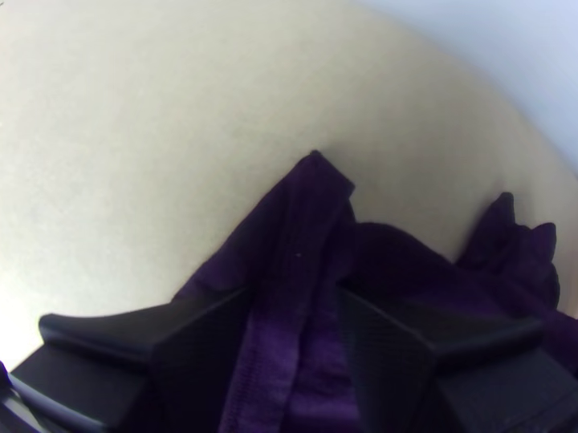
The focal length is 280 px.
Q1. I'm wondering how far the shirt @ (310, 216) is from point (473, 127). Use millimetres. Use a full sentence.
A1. The Euclidean distance from point (473, 127) to the shirt @ (310, 216) measures 138 mm.

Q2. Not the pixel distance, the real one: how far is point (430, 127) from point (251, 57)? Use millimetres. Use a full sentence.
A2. The distance of point (430, 127) from point (251, 57) is about 103 mm.

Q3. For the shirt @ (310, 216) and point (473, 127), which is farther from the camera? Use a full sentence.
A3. Checking the shirt @ (310, 216) against point (473, 127), the farther from the camera turns out to be point (473, 127).

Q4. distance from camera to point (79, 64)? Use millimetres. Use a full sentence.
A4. The camera sees point (79, 64) at a depth of 89 mm.

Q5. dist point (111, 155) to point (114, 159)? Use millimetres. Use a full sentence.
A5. Measured point to point, point (111, 155) and point (114, 159) are 2 mm apart.

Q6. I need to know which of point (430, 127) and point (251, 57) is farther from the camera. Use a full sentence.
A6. Of the two, point (430, 127) and point (251, 57), the farther is point (430, 127).

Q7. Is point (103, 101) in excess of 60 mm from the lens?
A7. yes

